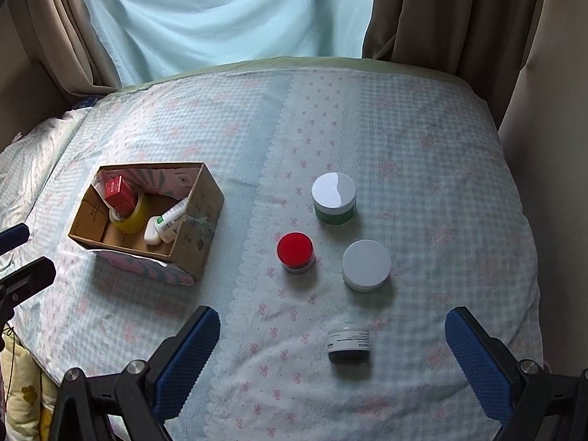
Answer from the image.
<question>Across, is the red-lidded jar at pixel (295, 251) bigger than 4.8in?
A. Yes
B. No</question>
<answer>B</answer>
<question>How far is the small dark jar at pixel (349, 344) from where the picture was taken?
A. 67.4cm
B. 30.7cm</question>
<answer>B</answer>
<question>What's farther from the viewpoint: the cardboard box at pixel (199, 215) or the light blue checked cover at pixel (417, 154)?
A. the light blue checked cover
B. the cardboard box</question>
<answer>A</answer>
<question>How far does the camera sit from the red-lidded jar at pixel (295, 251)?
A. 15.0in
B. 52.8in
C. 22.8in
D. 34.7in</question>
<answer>A</answer>
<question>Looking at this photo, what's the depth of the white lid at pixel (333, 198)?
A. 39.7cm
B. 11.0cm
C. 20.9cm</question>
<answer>A</answer>
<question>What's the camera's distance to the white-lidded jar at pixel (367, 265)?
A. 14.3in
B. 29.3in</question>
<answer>A</answer>
